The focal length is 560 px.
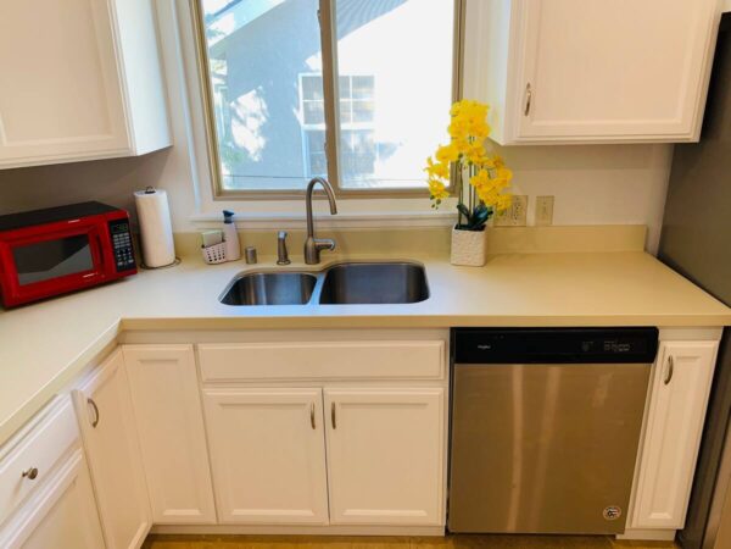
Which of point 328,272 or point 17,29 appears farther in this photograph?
point 328,272

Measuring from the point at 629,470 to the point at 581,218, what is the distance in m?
0.91

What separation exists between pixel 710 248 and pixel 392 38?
4.23 feet

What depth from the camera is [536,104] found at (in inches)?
66.4

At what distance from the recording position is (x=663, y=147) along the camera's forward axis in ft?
6.62

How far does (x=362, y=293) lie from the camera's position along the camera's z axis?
219 centimetres

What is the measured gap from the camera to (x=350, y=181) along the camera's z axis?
2229mm

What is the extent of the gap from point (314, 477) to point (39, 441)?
88 cm

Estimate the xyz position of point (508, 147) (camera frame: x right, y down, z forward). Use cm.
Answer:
(53, -47, 208)

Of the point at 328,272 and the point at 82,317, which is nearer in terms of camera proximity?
the point at 82,317

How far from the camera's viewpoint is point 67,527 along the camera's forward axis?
143 cm

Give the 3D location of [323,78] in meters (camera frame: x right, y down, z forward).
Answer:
(-0.16, -0.73, 2.08)

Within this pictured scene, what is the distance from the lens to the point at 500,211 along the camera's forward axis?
6.93 feet

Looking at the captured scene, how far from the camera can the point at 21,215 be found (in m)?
1.87

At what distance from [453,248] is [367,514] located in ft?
3.23

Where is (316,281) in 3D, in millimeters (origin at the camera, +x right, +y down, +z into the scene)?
(-184, 25, 2080)

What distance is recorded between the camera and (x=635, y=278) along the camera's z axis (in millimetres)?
1869

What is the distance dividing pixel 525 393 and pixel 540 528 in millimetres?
553

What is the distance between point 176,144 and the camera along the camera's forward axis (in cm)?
211

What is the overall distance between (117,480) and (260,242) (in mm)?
970

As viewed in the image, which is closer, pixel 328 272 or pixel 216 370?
pixel 216 370
